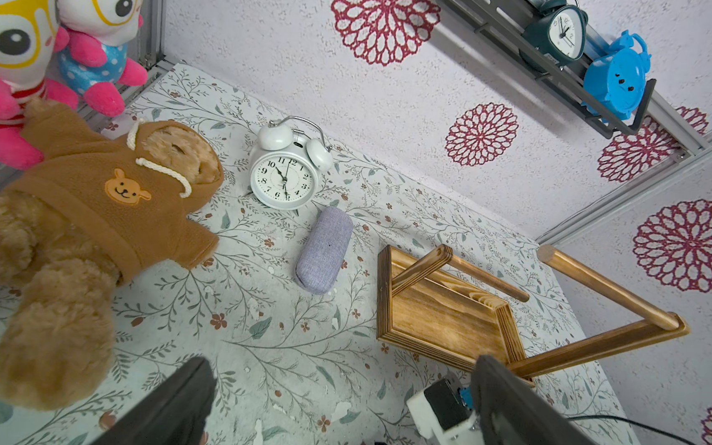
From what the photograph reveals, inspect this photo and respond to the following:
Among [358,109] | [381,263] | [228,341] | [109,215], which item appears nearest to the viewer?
[109,215]

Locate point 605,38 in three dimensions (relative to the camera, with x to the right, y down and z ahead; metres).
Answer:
(0.470, -0.326, 0.529)

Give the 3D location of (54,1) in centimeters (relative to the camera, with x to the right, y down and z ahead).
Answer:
(-25.4, -17.6, 22.1)

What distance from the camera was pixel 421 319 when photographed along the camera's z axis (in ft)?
1.546

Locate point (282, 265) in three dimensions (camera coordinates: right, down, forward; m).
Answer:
(-0.107, 0.057, 0.399)

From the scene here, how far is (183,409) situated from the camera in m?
0.081

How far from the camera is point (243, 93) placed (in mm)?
578

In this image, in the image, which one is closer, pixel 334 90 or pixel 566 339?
pixel 334 90

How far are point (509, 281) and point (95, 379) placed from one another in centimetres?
72.3

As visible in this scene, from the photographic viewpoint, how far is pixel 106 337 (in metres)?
0.193

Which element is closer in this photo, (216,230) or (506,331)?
(216,230)

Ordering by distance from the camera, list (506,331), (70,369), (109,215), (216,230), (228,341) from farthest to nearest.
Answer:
(506,331)
(216,230)
(228,341)
(109,215)
(70,369)

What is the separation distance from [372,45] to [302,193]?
0.334 m

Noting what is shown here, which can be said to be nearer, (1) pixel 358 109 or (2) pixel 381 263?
(2) pixel 381 263

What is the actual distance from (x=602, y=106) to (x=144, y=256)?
0.742 meters

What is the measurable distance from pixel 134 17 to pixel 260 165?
20.5cm

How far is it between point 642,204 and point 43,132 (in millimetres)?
1197

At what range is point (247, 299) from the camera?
34.9cm

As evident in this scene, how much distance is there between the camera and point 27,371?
0.537ft

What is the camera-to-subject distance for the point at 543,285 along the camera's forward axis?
0.744m

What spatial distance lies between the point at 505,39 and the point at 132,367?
657mm

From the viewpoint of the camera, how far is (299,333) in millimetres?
360

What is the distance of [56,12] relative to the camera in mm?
226
